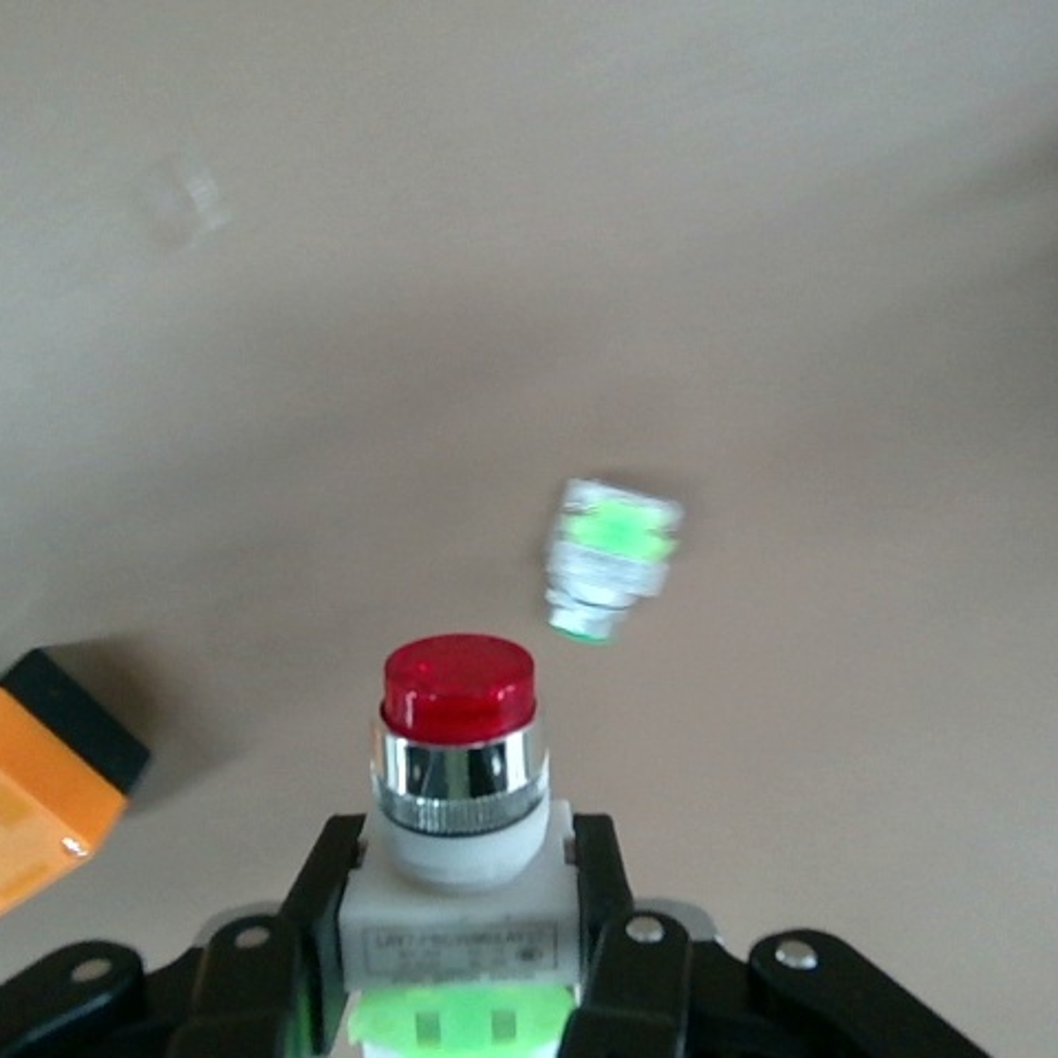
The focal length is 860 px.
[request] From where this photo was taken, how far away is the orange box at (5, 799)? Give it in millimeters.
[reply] Somewhere near 340mm.
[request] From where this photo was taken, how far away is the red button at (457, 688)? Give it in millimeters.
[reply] Somewhere near 124mm.
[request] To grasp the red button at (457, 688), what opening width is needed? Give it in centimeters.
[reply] About 2.2cm.
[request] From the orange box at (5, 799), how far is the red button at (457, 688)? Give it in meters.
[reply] 0.305m or so.
